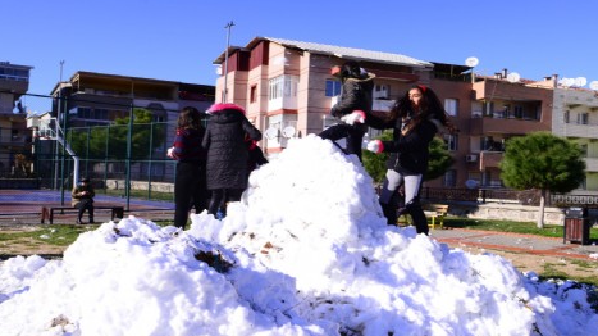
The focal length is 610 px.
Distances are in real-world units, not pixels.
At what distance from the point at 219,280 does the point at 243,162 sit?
3.56 meters

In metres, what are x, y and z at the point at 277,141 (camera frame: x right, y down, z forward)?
(-1.11, -1.35, 31.57)

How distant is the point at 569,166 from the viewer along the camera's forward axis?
767 inches

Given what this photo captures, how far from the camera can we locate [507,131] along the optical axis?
4091 cm

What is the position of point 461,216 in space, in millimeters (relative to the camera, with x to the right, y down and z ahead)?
(6541, 1930, 24191)

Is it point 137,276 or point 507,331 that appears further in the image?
point 507,331

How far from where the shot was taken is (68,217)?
16.0 meters

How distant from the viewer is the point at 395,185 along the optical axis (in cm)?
572

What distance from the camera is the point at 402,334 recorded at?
126 inches

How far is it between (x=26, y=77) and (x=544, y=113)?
153 feet

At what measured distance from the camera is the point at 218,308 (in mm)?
2639

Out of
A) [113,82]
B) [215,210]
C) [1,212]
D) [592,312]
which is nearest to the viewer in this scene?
[592,312]

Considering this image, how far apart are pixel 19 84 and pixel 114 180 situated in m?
28.6

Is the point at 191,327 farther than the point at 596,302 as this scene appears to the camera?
No

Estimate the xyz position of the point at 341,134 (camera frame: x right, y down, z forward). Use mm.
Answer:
(388, -310, 5563)

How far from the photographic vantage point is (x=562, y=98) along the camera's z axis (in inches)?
1710

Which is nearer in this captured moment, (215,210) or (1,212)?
(215,210)

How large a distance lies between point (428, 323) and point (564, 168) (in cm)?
1773

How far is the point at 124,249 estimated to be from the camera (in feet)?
9.13

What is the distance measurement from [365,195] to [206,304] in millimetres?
2023

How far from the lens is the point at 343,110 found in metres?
5.82

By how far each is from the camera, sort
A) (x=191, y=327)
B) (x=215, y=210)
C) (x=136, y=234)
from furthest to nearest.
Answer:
(x=215, y=210), (x=136, y=234), (x=191, y=327)

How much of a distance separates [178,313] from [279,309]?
616 millimetres
